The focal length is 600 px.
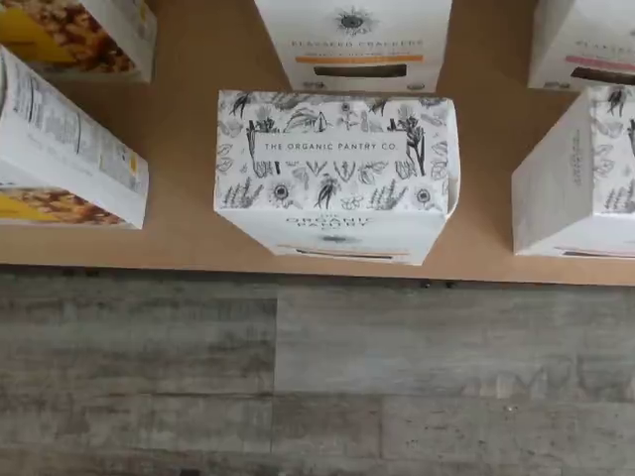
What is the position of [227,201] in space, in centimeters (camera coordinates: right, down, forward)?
(-5.0, -2.4, 30.3)

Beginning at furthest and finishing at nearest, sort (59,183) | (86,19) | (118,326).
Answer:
(118,326) → (86,19) → (59,183)

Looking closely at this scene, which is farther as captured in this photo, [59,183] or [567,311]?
[567,311]

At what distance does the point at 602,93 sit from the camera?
295mm

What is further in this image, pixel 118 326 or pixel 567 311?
pixel 118 326

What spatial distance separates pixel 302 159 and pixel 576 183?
14.3 centimetres

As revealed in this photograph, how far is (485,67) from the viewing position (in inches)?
19.44

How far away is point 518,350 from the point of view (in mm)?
522

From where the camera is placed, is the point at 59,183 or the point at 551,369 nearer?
the point at 59,183

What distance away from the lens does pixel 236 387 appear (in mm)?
539

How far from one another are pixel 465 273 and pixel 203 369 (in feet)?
0.821

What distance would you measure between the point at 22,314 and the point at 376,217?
41.5cm

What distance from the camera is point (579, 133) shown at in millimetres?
308

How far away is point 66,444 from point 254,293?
0.217m

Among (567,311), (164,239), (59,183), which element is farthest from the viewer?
(567,311)

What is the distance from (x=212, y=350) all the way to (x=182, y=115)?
0.690 feet

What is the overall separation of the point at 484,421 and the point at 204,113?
1.162 feet

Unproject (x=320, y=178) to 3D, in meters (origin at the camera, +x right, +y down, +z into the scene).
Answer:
(-0.003, -0.035, 0.296)

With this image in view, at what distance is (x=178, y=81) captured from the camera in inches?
20.18

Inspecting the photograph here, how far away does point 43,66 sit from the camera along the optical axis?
0.487m

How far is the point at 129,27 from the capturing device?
1.521 feet

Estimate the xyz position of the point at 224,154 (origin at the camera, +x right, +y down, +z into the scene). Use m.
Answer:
(-0.052, -0.048, 0.305)

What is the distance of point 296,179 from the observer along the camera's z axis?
298mm
